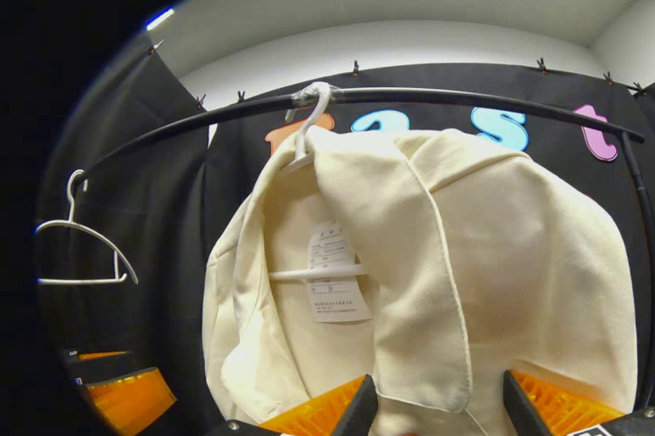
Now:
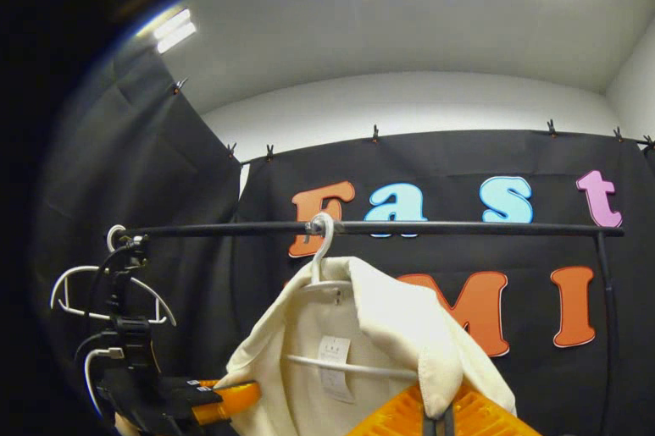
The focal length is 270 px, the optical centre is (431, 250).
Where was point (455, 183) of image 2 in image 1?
[443, 109]
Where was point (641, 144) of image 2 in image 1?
[632, 89]
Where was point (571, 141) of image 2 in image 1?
[562, 78]
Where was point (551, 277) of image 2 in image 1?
hidden
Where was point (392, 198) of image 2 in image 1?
[376, 125]
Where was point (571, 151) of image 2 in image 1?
[563, 87]
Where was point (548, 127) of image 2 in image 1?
[538, 64]
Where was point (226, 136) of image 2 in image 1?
[197, 90]
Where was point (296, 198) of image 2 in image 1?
[269, 136]
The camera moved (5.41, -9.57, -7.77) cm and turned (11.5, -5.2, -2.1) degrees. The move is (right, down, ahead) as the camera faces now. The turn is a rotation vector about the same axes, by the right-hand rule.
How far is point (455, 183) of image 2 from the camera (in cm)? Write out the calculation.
Match in image 1: (443, 109)
Lens distortion: too large to triangulate
Depth ≈ 105.0 cm
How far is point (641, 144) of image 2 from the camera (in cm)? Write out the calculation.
Match in image 1: (632, 89)
Lens distortion: too large to triangulate
Depth ≈ 111.9 cm
